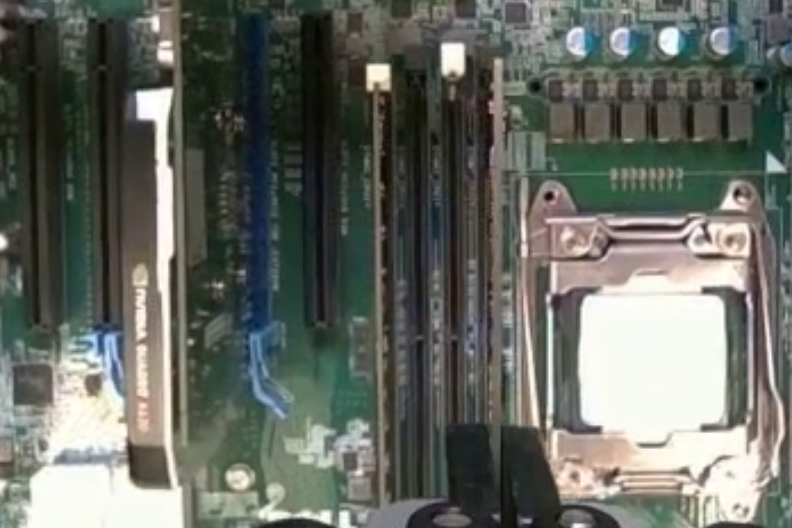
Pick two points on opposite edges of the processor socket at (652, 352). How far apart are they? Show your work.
Physical size ≈ 8.2 cm
Edge pixels: (652, 215), (652, 492)
Apparent size = 492 - 215 = 277 px
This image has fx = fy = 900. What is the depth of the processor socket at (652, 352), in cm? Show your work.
Distance from the camera = focal length * physical size / apparent size = 900 * 8.2 / 277 = 26.6 cm
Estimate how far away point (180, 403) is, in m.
0.195
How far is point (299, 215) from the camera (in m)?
0.264
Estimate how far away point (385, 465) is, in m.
0.259
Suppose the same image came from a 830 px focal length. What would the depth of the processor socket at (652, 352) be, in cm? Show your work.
Distance from the camera = focal length * physical size / apparent size = 830 * 8.2 / 277 = 24.6 cm
